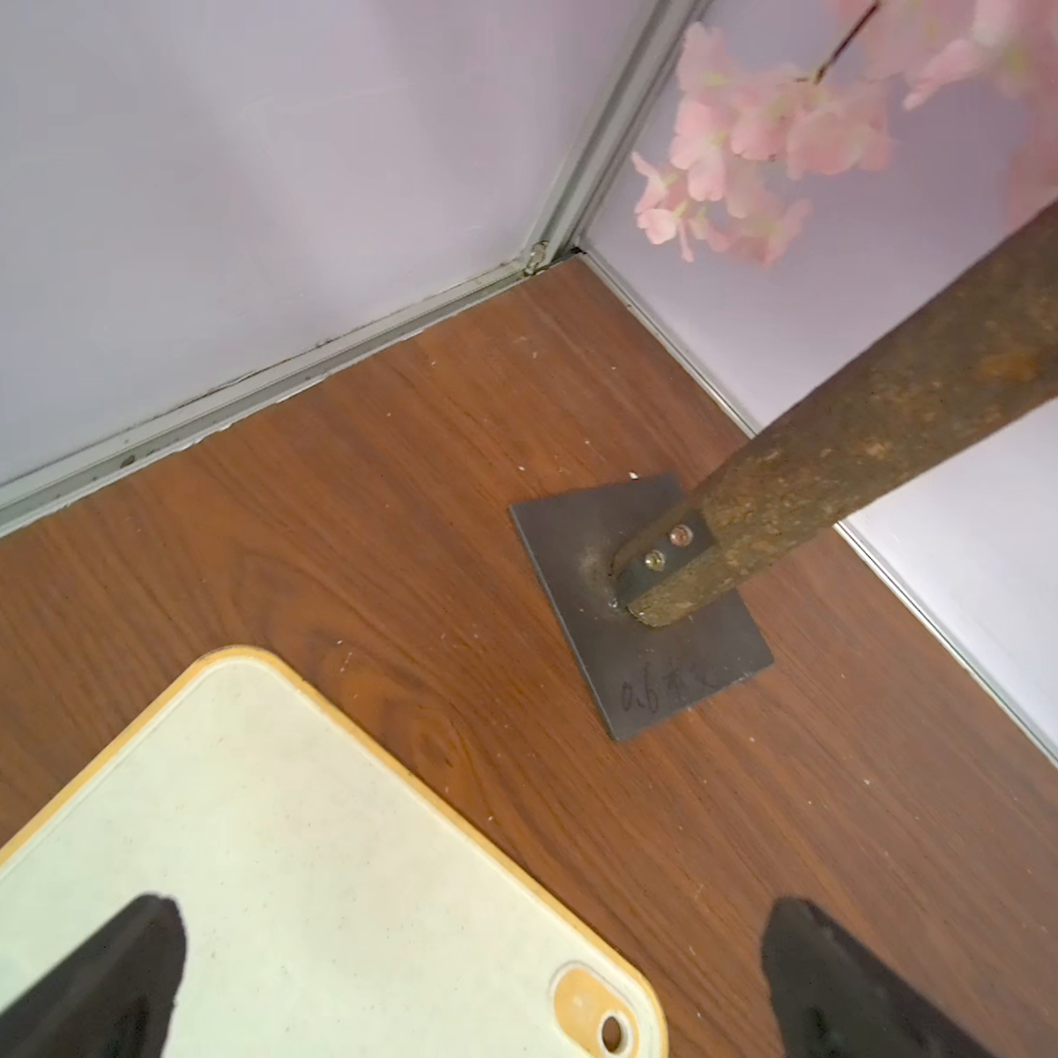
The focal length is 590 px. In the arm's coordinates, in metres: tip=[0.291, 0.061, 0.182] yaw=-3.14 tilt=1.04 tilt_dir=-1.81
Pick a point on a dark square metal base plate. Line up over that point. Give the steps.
Dark square metal base plate: at (656, 670)
Going straight down, the gripper lands at: (305, 910)
Gap right in the image ≈ 0.182 m
Gap up in the image ≈ 0.115 m
Image right, in the arm's axes = (cos(yaw), sin(yaw)) = (cos(-3.14), sin(-3.14)) = (-1.000, -0.002)
Image up, in the arm's axes = (-sin(yaw), cos(yaw)) = (0.002, -1.000)
Move = gap right · image right + gap up · image up = 0.182 · (-1.000, -0.002) + 0.115 · (0.002, -1.000) = (-0.182, -0.115) m
New position = tip + move = (0.291, 0.061) + (-0.182, -0.115) = (0.109, -0.054) m
Length of the move = √((-0.182)² + (-0.115)²) = 0.215 m
Lined up to begin with (within 0.02 m)? 0.215 ≥ 0.02, so no
